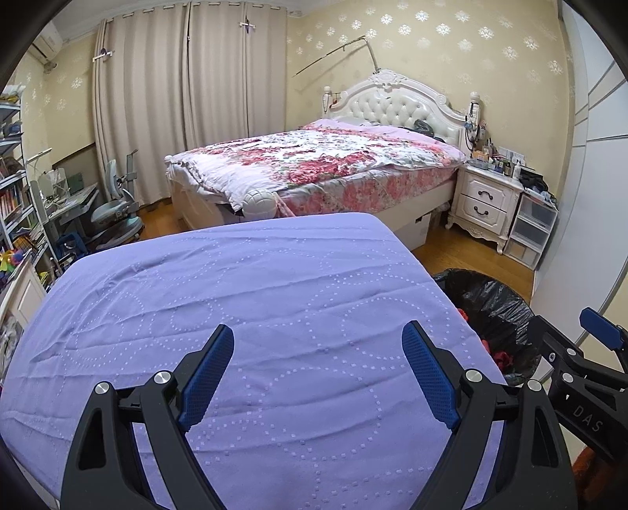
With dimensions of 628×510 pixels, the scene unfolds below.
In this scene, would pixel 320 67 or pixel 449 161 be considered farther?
pixel 320 67

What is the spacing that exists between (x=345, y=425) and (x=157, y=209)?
3.00 meters

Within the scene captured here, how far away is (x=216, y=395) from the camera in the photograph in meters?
0.18

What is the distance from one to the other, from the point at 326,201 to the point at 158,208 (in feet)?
8.28

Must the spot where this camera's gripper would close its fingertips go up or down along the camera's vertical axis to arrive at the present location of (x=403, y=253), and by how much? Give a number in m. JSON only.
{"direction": "up", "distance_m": 0.050}

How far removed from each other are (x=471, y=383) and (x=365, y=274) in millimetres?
258

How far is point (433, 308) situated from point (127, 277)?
0.47 m

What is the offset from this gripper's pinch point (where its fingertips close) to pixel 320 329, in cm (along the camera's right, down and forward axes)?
(0.3, 3.5, 11.9)

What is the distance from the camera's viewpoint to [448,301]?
271 millimetres

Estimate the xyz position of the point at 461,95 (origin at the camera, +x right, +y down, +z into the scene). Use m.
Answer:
(1.275, -1.486, 1.454)

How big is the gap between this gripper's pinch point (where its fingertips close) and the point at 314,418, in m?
0.10

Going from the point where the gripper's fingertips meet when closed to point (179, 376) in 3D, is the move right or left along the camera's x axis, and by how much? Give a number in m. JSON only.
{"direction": "left", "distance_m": 0.049}

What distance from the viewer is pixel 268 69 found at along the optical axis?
2.33m

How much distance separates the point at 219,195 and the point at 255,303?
58.7 centimetres

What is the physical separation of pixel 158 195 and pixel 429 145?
9.227 ft

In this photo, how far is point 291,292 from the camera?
0.980 feet

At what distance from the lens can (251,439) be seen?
15.1cm

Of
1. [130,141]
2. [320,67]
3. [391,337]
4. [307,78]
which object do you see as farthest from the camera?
[307,78]

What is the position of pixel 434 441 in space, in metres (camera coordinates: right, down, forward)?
(0.097, 0.147, 0.141)

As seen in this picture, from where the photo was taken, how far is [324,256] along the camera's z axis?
36.1 centimetres

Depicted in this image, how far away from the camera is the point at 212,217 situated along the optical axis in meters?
0.97

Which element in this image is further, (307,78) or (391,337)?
(307,78)

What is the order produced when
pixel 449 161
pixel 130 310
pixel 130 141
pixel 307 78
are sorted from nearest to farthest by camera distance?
pixel 130 310 → pixel 449 161 → pixel 130 141 → pixel 307 78

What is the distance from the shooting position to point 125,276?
1.047ft

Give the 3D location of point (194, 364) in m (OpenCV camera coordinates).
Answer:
(-0.047, 0.038, 0.078)

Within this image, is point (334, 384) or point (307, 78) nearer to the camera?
point (334, 384)

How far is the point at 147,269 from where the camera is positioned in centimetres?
33.9
